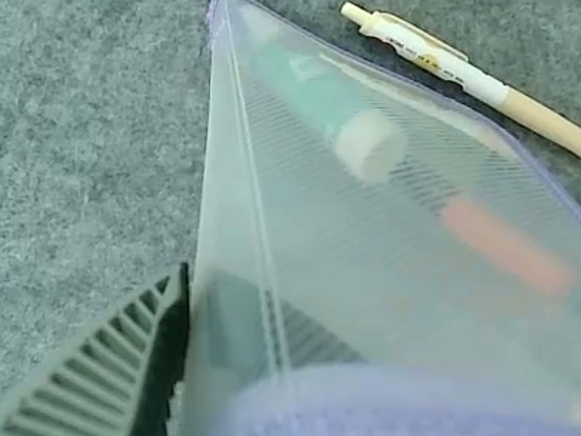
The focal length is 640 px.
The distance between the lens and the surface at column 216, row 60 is 23.6 cm.
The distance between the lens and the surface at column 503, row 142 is 27.5 cm.
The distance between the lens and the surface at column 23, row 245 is 24.2 cm.
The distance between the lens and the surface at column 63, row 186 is 24.1 cm.
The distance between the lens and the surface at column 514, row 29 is 27.1 cm.
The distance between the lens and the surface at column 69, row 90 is 23.5 cm.
